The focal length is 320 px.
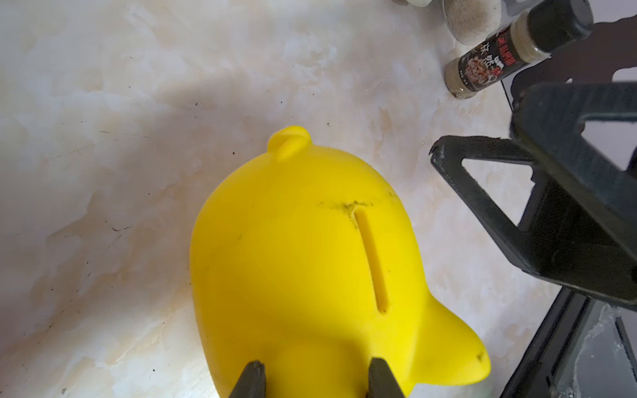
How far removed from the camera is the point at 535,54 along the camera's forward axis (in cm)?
26.0

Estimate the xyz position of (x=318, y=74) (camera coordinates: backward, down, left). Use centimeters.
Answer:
(-23.4, -8.6, 0.0)

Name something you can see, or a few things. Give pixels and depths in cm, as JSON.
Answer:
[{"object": "dark-capped spice bottle", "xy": [516, 44], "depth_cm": 26.2}]

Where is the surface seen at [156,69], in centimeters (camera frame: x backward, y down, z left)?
(-17.4, -6.7, 9.0)

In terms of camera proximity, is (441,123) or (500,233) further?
(441,123)

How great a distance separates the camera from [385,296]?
102mm

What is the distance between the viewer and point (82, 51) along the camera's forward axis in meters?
0.155

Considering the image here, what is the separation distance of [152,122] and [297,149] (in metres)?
0.095

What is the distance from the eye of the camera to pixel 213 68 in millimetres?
192

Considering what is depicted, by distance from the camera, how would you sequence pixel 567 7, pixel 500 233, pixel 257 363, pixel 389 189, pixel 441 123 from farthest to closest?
1. pixel 441 123
2. pixel 567 7
3. pixel 500 233
4. pixel 389 189
5. pixel 257 363

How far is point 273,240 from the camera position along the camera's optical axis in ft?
0.332

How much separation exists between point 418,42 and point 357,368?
29.3 centimetres

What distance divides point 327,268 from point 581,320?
45.3cm

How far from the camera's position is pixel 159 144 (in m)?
0.169

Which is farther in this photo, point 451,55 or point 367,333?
point 451,55

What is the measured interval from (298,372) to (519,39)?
0.954ft

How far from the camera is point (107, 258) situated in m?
0.150

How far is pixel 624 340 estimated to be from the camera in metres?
0.457
